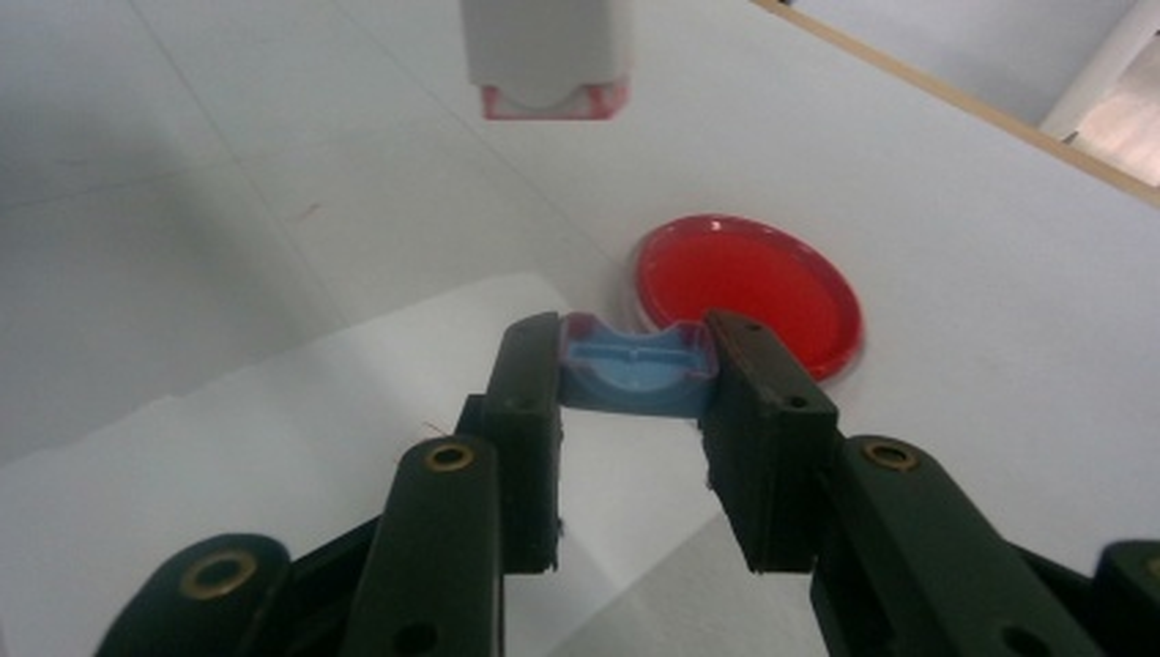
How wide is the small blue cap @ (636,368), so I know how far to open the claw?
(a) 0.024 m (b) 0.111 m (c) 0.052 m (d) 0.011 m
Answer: (d) 0.011 m
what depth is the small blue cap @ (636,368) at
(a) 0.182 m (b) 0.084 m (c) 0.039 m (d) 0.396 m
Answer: (b) 0.084 m
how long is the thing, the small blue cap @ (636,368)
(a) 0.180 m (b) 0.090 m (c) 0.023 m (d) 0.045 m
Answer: (c) 0.023 m
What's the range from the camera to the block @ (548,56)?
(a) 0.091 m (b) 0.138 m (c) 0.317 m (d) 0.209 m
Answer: (a) 0.091 m
